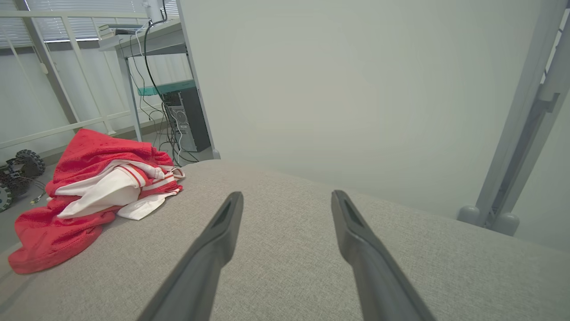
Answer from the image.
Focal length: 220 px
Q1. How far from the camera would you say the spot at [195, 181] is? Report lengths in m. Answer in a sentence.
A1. From the viewpoint of this photo, the spot at [195, 181] is 0.468m away.

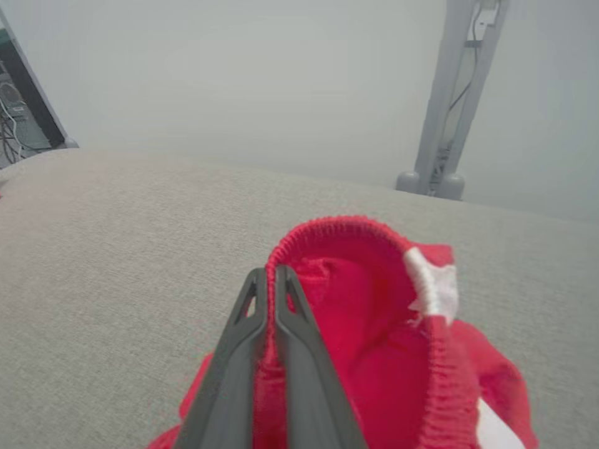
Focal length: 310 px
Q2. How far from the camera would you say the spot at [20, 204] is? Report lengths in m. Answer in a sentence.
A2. From the viewpoint of this photo, the spot at [20, 204] is 0.347m away.

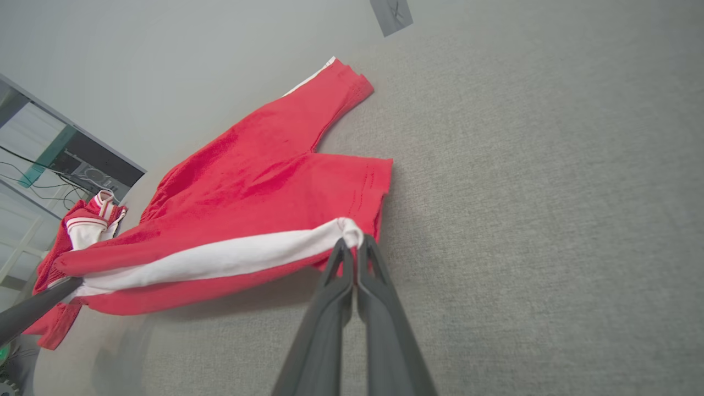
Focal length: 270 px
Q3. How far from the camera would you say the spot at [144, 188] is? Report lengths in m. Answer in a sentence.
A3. From the viewpoint of this photo, the spot at [144, 188] is 0.534m away.

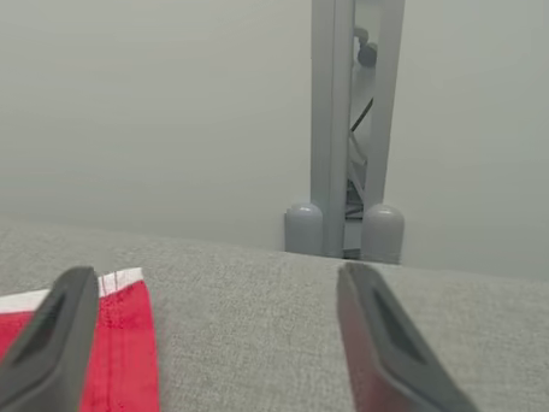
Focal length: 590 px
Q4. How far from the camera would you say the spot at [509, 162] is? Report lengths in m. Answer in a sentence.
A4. From the viewpoint of this photo, the spot at [509, 162] is 0.545m away.

